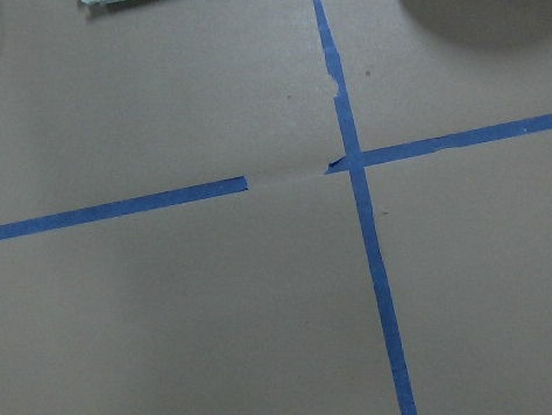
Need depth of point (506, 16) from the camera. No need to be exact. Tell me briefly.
It's about 36 cm away.
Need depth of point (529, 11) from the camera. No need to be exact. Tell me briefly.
It's about 36 cm away.
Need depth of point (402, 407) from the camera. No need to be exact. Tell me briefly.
It's about 32 cm away.
